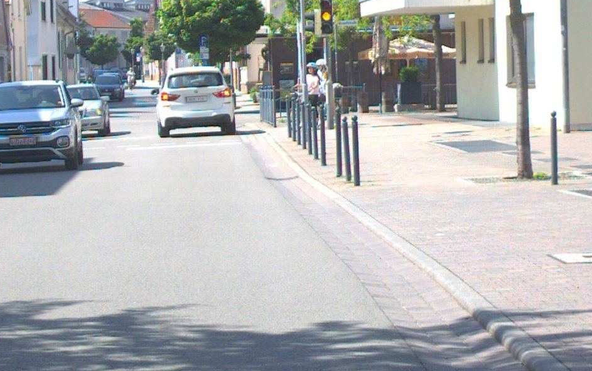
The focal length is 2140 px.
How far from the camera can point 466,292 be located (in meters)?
13.9

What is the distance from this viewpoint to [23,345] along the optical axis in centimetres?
1153

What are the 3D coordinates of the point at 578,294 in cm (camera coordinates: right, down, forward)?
(175, 67, 1328)

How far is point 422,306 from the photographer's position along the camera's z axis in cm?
1337

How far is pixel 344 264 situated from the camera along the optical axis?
1592 centimetres

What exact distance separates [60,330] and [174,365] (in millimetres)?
1575

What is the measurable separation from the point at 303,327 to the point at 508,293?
5.70ft

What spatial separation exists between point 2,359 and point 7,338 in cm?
83

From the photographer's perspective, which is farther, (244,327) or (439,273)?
(439,273)

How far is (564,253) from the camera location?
52.7 feet

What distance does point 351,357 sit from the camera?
11065 mm

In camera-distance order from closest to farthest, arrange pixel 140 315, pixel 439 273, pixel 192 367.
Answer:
1. pixel 192 367
2. pixel 140 315
3. pixel 439 273

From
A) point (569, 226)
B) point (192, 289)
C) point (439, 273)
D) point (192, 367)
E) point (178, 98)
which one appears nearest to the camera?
point (192, 367)

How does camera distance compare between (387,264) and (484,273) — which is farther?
(387,264)

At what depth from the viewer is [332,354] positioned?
440 inches

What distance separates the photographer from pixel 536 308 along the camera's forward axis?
12637 mm

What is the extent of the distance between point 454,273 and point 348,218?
6.47m

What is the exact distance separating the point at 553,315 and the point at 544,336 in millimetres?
955

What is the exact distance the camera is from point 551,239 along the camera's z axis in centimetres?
1728

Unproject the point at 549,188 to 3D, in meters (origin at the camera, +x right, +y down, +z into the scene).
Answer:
(2.88, 0.02, 24.35)

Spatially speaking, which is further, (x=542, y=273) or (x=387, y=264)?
(x=387, y=264)

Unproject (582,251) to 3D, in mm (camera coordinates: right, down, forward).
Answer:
(2106, 485, 15745)

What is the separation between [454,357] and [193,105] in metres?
38.3
